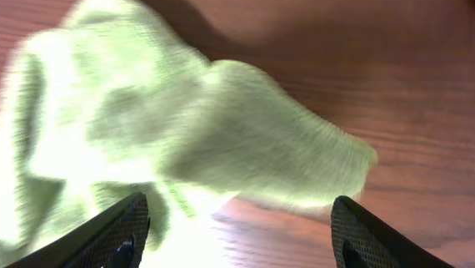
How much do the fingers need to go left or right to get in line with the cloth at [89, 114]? 4.2 inches to the left
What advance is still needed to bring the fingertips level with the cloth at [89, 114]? 4.1 inches
